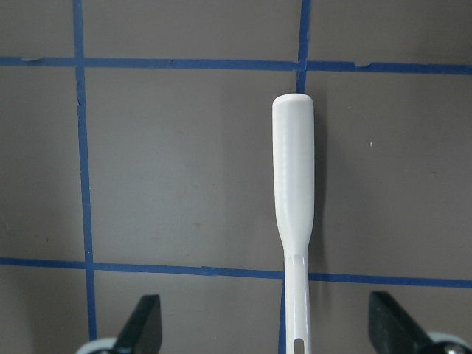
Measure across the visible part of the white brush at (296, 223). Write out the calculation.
Physical size: about 3.4 cm
Endpoints: (277, 223), (312, 223)
Size in the image = 312 - 277 = 35 px
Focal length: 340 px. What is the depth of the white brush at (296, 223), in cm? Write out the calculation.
Distance = focal length * physical size / size in the image = 340 * 3.4 / 35 = 33.0 cm
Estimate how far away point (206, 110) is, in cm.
37.4
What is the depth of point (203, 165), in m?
0.39
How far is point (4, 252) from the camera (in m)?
0.42
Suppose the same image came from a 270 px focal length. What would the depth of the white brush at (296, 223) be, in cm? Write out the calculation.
Distance = focal length * physical size / size in the image = 270 * 3.4 / 35 = 26.2 cm
